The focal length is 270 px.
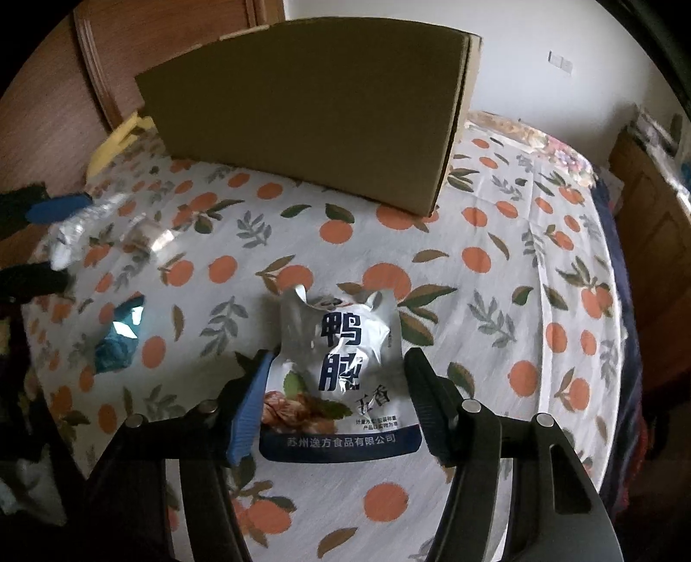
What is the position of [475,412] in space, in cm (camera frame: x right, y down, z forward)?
(4.2, 4.2, 7.1)

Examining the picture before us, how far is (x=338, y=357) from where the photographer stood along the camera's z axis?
109 mm

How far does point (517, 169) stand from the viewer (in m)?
0.220

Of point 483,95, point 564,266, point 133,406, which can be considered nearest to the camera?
point 133,406

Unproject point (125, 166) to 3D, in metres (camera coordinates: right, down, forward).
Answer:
(-0.324, -0.174, 0.266)

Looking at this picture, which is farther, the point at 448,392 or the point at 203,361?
the point at 203,361

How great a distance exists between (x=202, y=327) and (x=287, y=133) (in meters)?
0.140

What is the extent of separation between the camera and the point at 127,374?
11.7 cm

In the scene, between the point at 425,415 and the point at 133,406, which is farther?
the point at 133,406

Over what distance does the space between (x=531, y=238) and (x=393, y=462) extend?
7.14 inches

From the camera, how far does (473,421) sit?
0.067 meters

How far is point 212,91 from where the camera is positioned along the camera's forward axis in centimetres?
14.6

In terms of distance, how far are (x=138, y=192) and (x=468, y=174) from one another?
0.340 metres

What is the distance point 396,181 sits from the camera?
0.161 metres

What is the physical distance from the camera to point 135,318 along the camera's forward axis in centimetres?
13.1

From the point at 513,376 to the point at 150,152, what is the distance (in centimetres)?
46.7

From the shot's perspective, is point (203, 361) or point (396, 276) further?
point (396, 276)

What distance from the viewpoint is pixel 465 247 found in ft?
0.537

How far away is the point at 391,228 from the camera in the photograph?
17.2 centimetres

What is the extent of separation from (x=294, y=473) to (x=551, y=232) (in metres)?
0.248

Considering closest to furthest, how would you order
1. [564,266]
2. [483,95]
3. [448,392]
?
[448,392]
[564,266]
[483,95]

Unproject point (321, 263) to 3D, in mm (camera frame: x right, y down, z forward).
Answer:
(-14, -10, 158)

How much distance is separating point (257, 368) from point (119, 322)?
105mm
